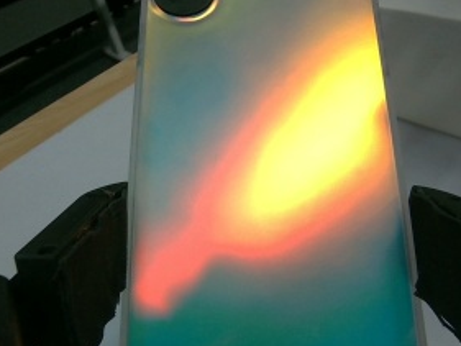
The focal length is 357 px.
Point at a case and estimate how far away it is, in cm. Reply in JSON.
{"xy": [264, 200], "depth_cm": 8.4}
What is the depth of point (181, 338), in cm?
7.7
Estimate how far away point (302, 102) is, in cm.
8.9
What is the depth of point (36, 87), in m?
1.714
